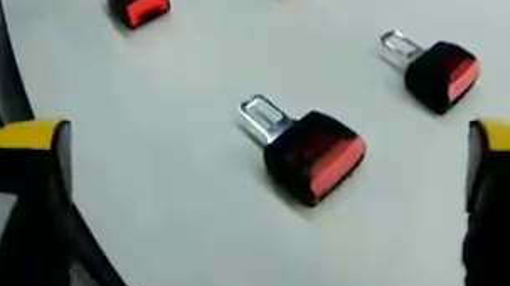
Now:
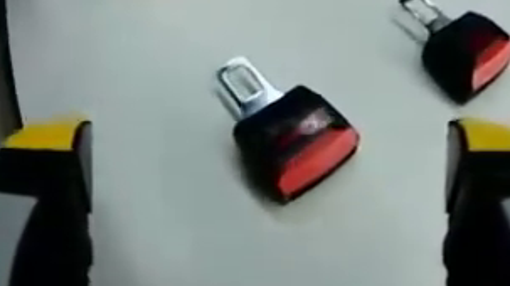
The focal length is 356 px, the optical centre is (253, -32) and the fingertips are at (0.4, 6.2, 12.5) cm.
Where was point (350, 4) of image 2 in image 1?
[339, 44]
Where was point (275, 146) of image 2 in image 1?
[301, 160]
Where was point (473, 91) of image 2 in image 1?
[449, 104]
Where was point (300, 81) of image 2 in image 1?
[312, 108]
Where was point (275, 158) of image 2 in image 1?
[302, 170]
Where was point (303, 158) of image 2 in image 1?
[325, 167]
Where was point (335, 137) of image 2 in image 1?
[348, 147]
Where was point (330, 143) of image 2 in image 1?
[345, 153]
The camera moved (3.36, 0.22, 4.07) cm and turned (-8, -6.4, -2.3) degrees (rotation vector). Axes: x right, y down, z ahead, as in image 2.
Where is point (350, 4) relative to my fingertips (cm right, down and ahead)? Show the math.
Same point in image 1: (339, 44)
Lens distortion: small
With the camera's turn undone = (339, 44) rotated by (8, 6.4, 2.3) degrees = (378, -1)
Parallax in x = 378 - 350 = 28 px
Pixels from centre = 378 - 253 = 125 px
Depth = (focal length * move right - pixels from centre * move ahead) / parallax = (356 * 3.36 - 125 * 4.07) / 28 = (1196.16 - 508.75) / 28 = 687.41 / 28 = 24.6 cm
Right of the camera ~ 7.0 cm
Down from the camera ~ 2.6 cm
Offset = (right, down, depth) - fingertips = (7.0, 2.6, 24.6) - (0.4, 6.2, 12.5) = (6.6, -3.6, 12.1) cm
Between the fingers? no
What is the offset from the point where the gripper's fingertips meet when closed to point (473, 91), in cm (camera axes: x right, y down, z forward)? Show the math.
Same point in image 1: (449, 104)
Lens distortion: too large to triangulate
Depth ~ 16.5 cm
Right of the camera ~ 12.5 cm
Down from the camera ~ 7.0 cm
Offset = (right, down, depth) - fingertips = (12.5, 7.0, 16.5) - (0.4, 6.2, 12.5) = (12.1, 0.8, 4.0) cm
Between the fingers? no
